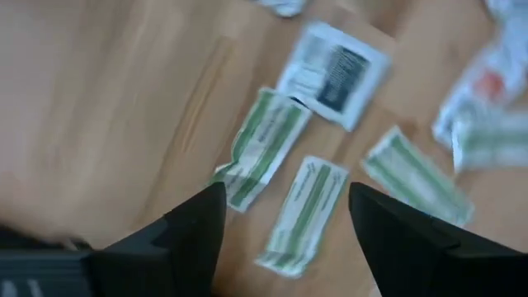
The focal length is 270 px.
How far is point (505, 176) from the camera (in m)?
0.187
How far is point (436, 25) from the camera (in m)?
0.166
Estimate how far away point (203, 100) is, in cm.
16.5
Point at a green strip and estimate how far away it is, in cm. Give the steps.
Location: (304, 209)
Edges: (278, 273), (330, 162)
Apparent span = sqrt((330 - 278)**2 + (273 - 162)**2) = 123 px
Physical span ~ 8.5 cm
Distance from the camera = focal length * physical span / apparent span = 270 * 8.5 / 123 = 18.7 cm
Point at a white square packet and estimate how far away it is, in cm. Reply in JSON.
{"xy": [335, 73], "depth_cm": 16.6}
